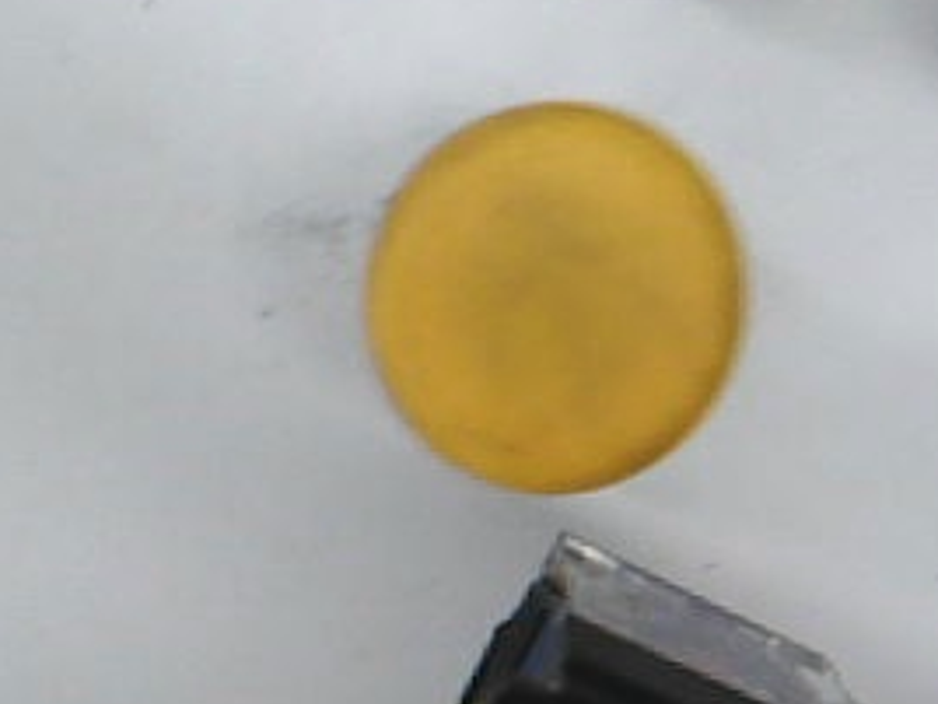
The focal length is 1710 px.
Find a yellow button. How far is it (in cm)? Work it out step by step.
Pixel: (558, 253)
Edge pixels: (495, 481), (618, 112)
Size in pixels = sqrt((618 - 495)^2 + (481 - 112)^2) = 389 px
Actual size ≈ 3.8 cm
Distance from the camera = focal length * actual size / size in pixels = 1710 * 3.8 / 389 = 16.7 cm
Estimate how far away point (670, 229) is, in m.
0.168
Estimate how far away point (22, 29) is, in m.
0.229
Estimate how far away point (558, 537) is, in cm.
24.8
